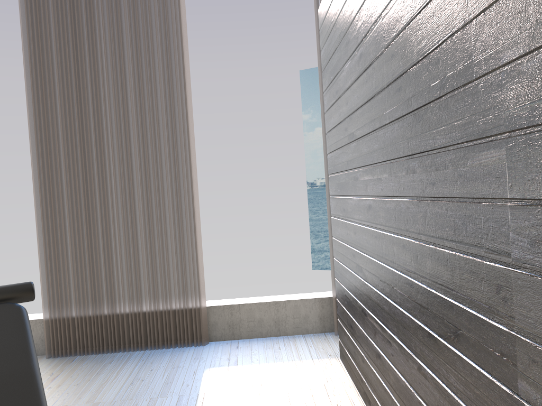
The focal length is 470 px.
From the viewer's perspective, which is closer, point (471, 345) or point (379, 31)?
point (471, 345)

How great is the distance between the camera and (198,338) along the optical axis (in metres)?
3.31

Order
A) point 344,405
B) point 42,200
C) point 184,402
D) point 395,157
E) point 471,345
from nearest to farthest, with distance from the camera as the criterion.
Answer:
point 471,345 < point 395,157 < point 344,405 < point 184,402 < point 42,200

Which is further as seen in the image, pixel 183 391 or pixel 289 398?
pixel 183 391

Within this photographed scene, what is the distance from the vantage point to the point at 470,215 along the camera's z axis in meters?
1.05

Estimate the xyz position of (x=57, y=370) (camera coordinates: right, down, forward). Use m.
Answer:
(-1.37, 1.08, 3.02)

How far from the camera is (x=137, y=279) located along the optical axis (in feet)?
10.8

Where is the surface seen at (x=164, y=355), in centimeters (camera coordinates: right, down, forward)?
(-72, 103, 318)

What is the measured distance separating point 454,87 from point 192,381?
2.25 m

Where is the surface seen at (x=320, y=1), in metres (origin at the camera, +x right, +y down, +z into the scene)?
(0.35, -1.42, 3.31)

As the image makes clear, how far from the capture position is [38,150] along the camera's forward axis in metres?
3.24

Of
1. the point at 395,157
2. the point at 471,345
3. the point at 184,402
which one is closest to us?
the point at 471,345

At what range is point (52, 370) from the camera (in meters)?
3.03

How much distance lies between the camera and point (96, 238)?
10.7 feet

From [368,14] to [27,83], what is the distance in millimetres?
2513

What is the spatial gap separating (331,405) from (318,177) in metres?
32.1

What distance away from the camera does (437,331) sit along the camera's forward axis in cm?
129

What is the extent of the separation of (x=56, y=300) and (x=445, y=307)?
2.85m

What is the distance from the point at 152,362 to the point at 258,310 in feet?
2.66

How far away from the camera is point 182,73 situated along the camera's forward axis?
330cm

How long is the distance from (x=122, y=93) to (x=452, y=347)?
9.14ft

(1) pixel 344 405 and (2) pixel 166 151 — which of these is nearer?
(1) pixel 344 405

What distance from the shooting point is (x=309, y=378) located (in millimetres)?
2624
